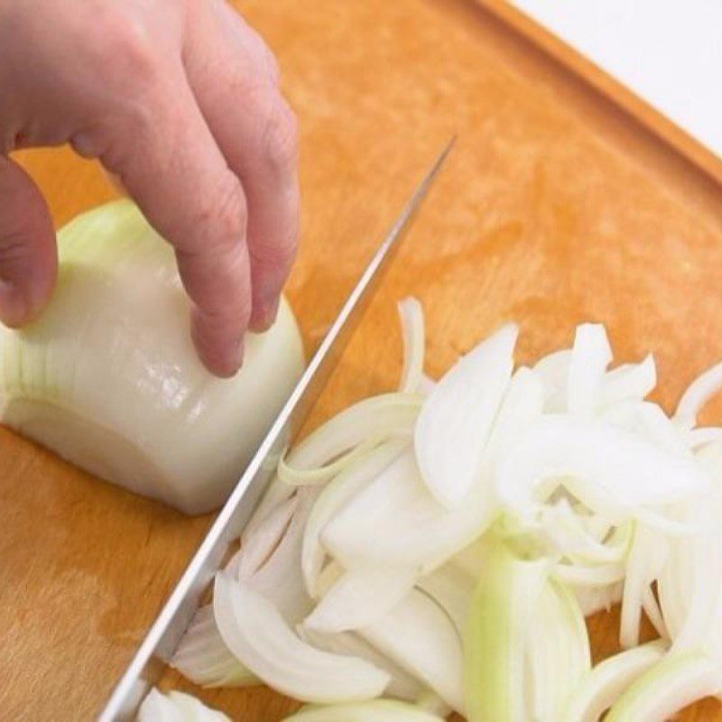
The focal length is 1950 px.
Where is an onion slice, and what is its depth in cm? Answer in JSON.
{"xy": [594, 469], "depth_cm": 49.8}
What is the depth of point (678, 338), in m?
0.566
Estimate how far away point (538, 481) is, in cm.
49.8
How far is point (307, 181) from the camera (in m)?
0.589
